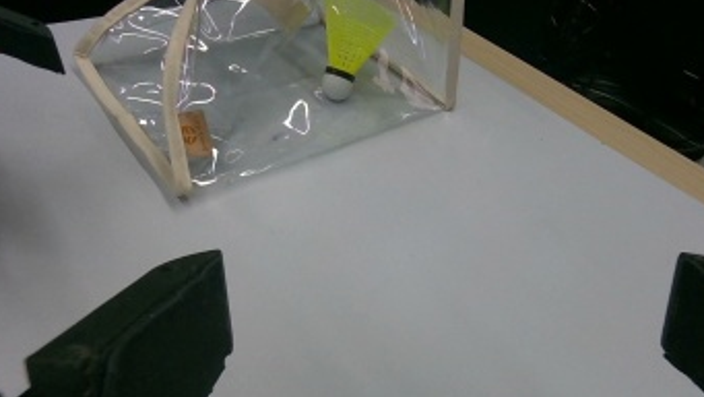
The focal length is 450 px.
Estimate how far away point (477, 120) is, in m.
0.408
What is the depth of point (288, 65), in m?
0.426
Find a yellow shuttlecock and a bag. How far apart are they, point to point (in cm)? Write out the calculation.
Yellow shuttlecock: at (358, 17), depth ≈ 37.0 cm
Bag: at (240, 79), depth ≈ 39.6 cm
Offset across the image ≈ 11.5 cm
Depth offset = 39.6 − 37.0 = 2.6 cm
Straight-line distance = √(offset across the image² + depth offset²) = √(11.5² + 2.6²) = 11.8 cm
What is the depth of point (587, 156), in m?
0.391
